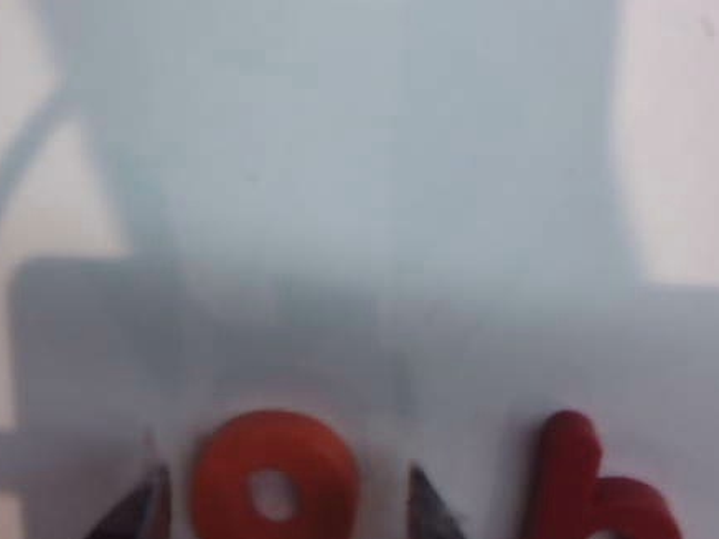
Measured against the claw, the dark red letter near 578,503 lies right.
